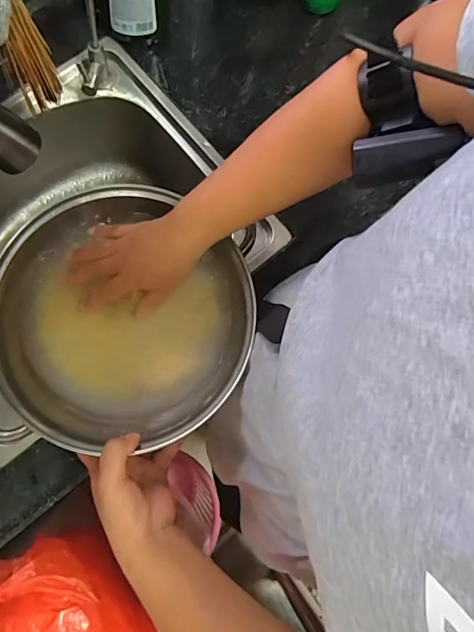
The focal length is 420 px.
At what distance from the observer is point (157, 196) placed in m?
0.440

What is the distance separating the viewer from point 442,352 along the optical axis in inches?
7.85

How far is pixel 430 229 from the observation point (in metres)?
0.218

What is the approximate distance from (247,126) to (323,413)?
464 millimetres

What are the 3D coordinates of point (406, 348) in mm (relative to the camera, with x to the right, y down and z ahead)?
(74, 13, 211)

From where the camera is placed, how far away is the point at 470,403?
18.8 centimetres

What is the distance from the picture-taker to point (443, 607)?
16.9 centimetres

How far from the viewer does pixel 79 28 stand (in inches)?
21.52

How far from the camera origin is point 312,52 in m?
0.609

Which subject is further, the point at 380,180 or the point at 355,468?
the point at 380,180

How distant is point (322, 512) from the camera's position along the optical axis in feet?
0.696

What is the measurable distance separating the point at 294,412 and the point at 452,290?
0.107m

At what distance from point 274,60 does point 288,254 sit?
302 mm

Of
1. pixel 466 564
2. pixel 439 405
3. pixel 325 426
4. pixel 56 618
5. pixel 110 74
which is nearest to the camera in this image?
pixel 466 564

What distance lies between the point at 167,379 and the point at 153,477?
0.326ft

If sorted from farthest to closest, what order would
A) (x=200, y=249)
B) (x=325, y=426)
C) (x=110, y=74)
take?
(x=110, y=74)
(x=200, y=249)
(x=325, y=426)

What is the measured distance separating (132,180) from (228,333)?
1.425 ft

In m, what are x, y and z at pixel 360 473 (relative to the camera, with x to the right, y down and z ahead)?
(0.051, 0.068, 0.201)

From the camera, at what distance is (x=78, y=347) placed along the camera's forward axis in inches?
17.38

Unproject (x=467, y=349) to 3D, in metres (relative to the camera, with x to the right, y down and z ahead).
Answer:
(0.092, 0.012, 0.193)

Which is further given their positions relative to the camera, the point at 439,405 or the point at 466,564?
the point at 439,405

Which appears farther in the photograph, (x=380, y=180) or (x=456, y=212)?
(x=380, y=180)

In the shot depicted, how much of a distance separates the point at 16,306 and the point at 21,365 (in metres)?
0.070
